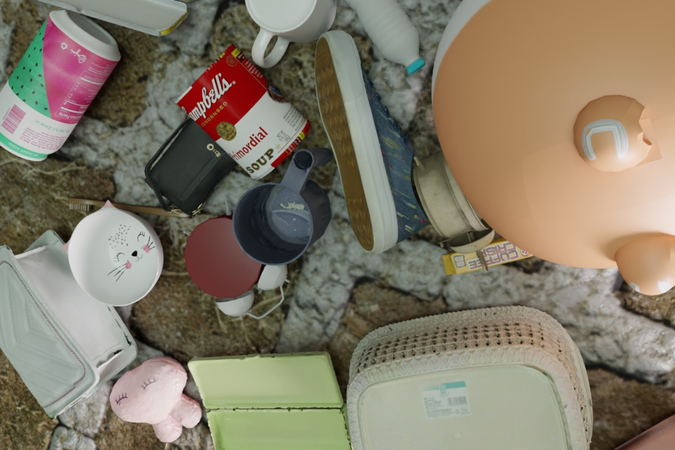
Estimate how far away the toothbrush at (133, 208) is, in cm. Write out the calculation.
Edge pixels: (69, 202), (185, 213)
Physical size parallel to the image plane ≈ 14.1 cm
Apparent size = √((185 - 69)² + (213 - 202)²) = 117 px
Focal length ≈ 650 px
Distance from the camera = focal length · physical size / apparent size = 650 · 14.1 / 117 = 78.3 cm
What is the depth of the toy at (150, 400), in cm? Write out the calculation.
Edge pixels: (127, 371), (176, 439)
Physical size parallel to the image plane ≈ 10.2 cm
Apparent size = √((176 - 127)² + (439 - 371)²) = 84 px
Distance from the camera = focal length · physical size / apparent size = 650 · 10.2 / 84 = 78.9 cm
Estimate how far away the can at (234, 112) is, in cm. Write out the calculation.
Edge pixels: (202, 72), (287, 157)
Physical size parallel to the image plane ≈ 12.5 cm
Apparent size = √((287 - 202)² + (157 - 72)²) = 120 px
Distance from the camera = focal length · physical size / apparent size = 650 · 12.5 / 120 = 67.7 cm
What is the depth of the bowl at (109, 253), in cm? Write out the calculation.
Edge pixels: (71, 234), (158, 278)
Physical size parallel to the image plane ≈ 11.7 cm
Apparent size = √((158 - 71)² + (278 - 234)²) = 97 px
Distance from the camera = focal length · physical size / apparent size = 650 · 11.7 / 97 = 78.4 cm
